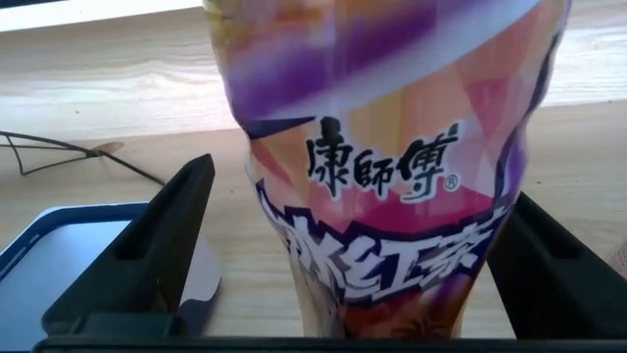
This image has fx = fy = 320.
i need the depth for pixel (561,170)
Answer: Maybe 283 mm.
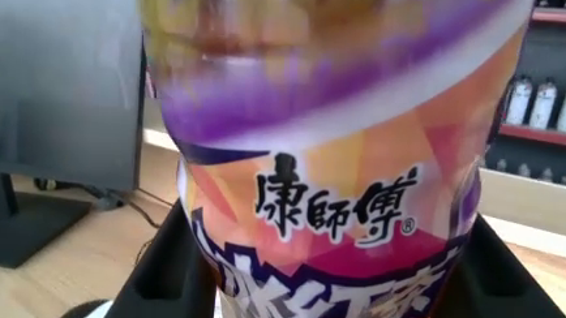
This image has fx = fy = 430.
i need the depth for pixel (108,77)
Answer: Maybe 531 mm.
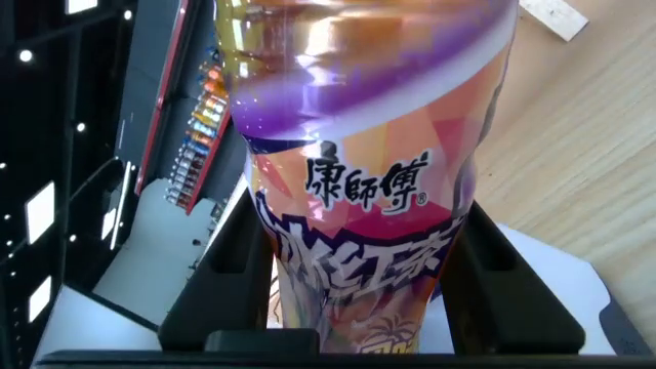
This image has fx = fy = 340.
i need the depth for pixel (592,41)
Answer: Maybe 251 mm.
